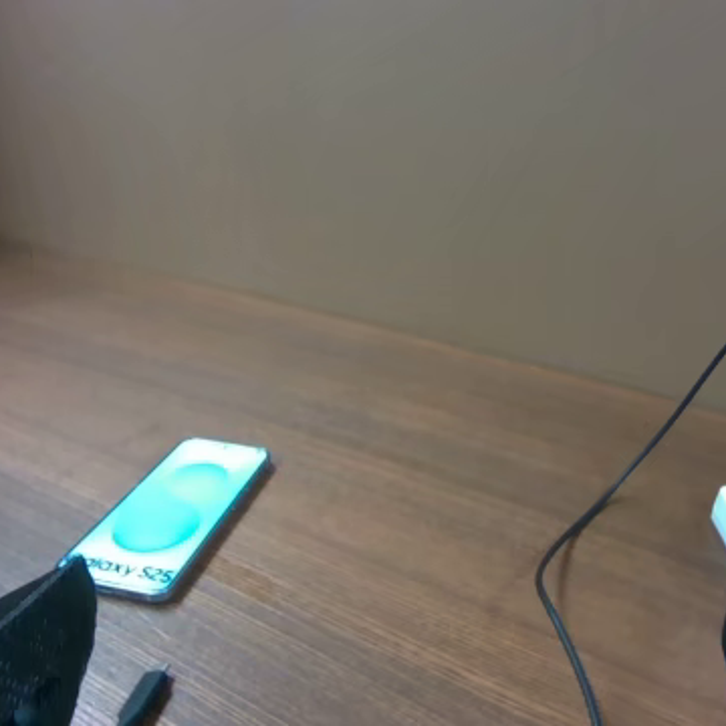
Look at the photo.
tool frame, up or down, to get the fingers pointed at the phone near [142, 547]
Down.
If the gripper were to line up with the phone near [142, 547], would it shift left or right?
Left.
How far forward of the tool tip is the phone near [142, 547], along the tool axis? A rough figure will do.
22cm.
